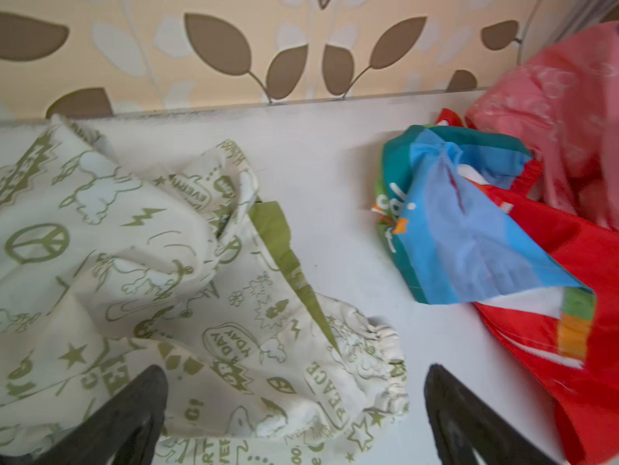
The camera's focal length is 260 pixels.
Question: Quick one: depth of the point at (300, 355) (cm)?
Answer: Roughly 23.2 centimeters.

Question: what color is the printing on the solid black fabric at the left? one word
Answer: Green, but the fabric itself is white, not black.

Question: Compute the depth of the cloth at pixel (127, 249) in camera coordinates. Report lengths in cm.
Answer: It's about 17.7 centimeters away.

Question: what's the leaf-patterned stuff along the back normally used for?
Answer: Covering and decorating walls, if it's wallpaper as it looks.

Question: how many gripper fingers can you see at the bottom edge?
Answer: There are two gripper fingers visible.

